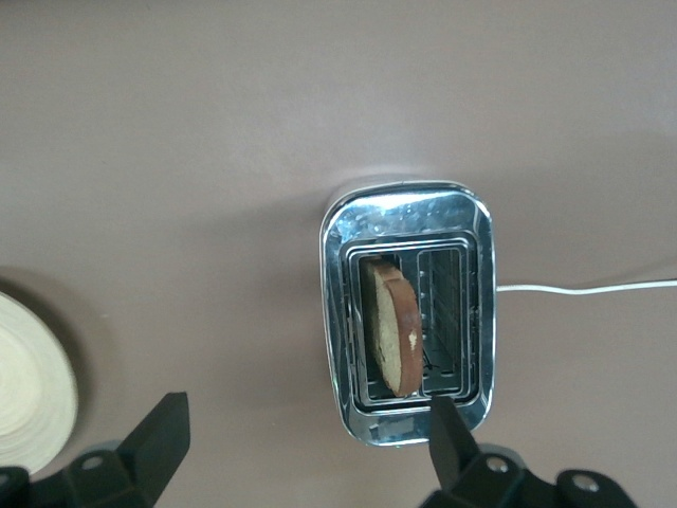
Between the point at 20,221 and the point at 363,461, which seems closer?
the point at 20,221

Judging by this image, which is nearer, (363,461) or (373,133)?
(373,133)

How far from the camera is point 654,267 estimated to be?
552mm

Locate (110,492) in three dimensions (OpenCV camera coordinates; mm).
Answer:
(-53, 55, 94)

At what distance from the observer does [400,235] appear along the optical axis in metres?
0.347

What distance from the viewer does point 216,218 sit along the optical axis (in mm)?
525

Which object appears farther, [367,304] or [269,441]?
[269,441]

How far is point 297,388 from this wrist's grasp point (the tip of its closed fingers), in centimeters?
43.6

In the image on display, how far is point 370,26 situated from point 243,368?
0.470 meters

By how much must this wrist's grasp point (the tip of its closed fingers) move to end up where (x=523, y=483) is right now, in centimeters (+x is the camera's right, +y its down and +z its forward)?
(5.5, -0.4, -6.4)

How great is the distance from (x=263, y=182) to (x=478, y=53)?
1.004 ft

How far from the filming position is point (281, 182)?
1.700 ft

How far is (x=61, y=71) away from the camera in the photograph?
0.486 m

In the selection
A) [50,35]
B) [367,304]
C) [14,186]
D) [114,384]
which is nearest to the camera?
[367,304]

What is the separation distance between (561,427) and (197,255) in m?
0.576

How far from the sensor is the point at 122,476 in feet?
0.335

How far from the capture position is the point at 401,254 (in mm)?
353

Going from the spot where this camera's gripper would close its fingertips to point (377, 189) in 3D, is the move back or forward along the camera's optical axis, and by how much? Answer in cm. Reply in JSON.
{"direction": "forward", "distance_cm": 18.3}

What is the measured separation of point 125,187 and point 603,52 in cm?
61.5

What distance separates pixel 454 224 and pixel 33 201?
0.519 meters

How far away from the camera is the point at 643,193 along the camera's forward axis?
0.531 metres

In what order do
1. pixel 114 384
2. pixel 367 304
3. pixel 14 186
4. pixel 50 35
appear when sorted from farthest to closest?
pixel 114 384 > pixel 14 186 > pixel 50 35 > pixel 367 304

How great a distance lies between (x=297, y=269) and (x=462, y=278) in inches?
9.66

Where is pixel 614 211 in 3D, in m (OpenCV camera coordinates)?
(0.360, -0.059, 0.535)

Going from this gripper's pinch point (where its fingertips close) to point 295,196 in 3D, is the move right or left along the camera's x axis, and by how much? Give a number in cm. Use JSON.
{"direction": "left", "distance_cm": 4.7}

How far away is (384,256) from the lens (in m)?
0.368

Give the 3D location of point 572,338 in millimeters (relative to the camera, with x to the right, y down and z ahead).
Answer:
(325, 116, 571)
